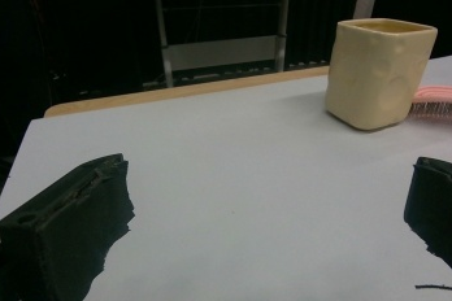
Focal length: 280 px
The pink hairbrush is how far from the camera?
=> 33.3 cm.
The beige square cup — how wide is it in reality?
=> 10.0 cm.
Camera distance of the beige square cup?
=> 27.8 cm.
